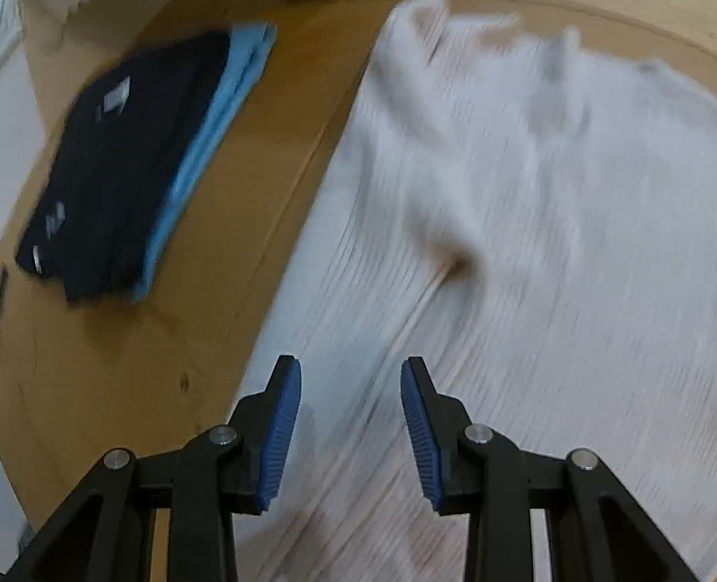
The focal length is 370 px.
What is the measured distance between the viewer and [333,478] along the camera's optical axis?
0.170 metres

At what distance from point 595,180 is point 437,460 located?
0.581ft

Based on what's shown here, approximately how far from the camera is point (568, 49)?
0.193 metres

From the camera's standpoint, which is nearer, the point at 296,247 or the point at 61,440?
the point at 296,247

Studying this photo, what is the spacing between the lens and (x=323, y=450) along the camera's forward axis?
6.94 inches

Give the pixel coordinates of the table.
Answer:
(111, 380)

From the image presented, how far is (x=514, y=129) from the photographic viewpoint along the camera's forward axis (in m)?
0.191

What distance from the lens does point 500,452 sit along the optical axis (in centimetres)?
7.0

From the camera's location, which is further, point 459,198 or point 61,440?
point 61,440

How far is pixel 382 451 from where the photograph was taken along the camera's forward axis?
0.167m

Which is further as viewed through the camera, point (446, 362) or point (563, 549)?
point (446, 362)

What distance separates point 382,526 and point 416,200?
174mm

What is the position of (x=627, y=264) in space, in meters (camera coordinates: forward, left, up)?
(0.150, -0.138, 0.012)

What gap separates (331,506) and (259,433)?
0.373ft

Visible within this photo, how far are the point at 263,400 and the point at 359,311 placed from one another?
0.332ft

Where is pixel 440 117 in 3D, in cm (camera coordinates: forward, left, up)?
(20.6, -5.2, 10.8)

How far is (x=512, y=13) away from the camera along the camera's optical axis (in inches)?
8.58

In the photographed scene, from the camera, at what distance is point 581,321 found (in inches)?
5.99
